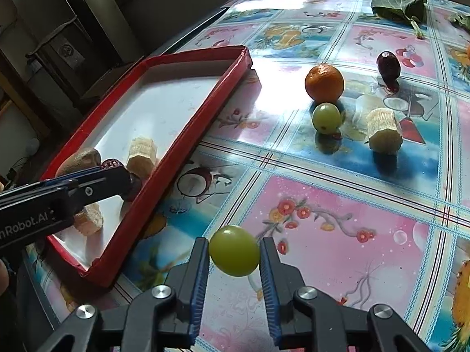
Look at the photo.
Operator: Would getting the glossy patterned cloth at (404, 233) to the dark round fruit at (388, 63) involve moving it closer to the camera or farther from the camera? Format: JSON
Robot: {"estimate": "farther"}
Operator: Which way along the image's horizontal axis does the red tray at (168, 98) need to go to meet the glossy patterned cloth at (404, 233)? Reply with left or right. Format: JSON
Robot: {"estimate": "right"}
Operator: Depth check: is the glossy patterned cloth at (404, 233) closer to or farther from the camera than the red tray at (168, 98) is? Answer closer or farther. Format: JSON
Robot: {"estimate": "closer"}
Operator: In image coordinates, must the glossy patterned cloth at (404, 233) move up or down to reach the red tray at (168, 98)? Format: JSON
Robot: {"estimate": "up"}
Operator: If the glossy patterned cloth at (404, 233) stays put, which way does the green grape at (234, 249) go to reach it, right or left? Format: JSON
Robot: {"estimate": "right"}
